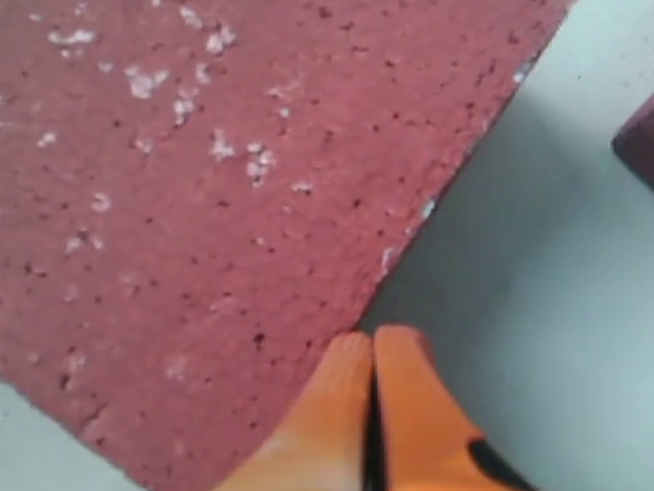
my fingertips and the brick @ <215, 104>: how far apart, in mm? Approximately 57 millimeters.
